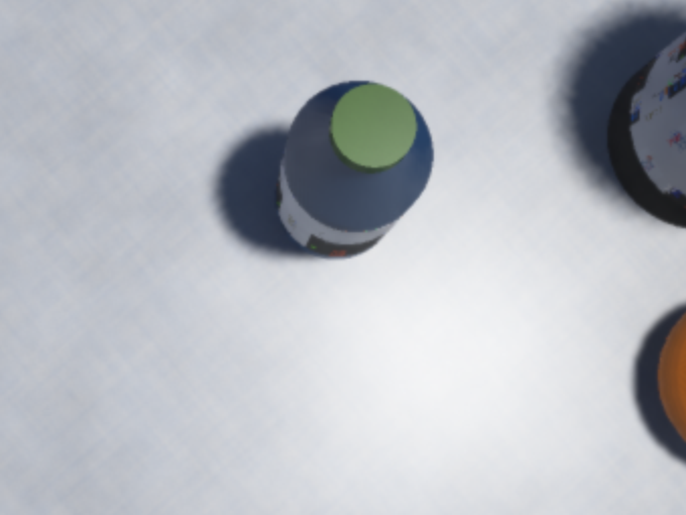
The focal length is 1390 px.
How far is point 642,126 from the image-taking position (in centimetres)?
62.4

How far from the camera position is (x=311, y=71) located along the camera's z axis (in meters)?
0.673

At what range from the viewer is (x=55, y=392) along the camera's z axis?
0.647 meters

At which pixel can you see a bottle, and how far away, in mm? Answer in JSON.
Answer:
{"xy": [352, 168], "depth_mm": 501}

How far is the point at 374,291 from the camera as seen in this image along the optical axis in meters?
0.664

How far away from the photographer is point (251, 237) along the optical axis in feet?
2.171

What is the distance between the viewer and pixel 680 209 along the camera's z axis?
0.644 m

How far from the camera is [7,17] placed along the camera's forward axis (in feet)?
2.176

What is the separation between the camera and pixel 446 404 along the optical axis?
661mm
